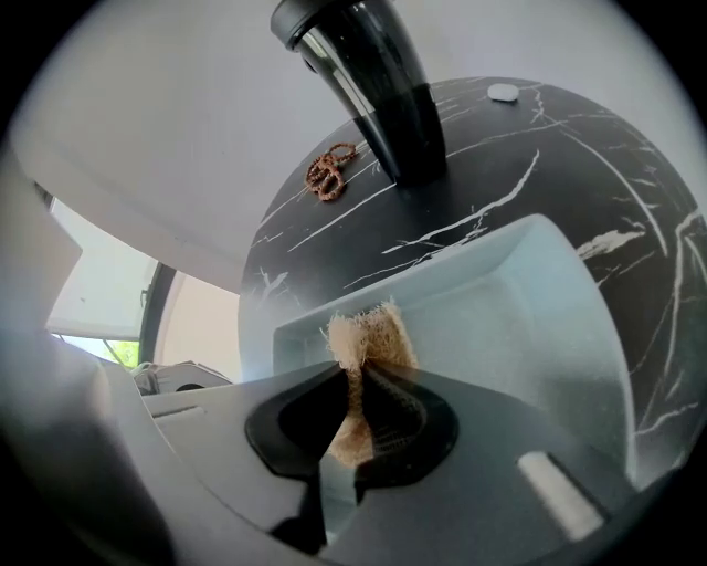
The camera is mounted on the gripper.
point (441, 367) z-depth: 89 millimetres
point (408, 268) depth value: 130 millimetres
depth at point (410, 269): 129 millimetres
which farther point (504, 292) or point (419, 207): point (419, 207)
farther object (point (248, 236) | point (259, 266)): point (248, 236)
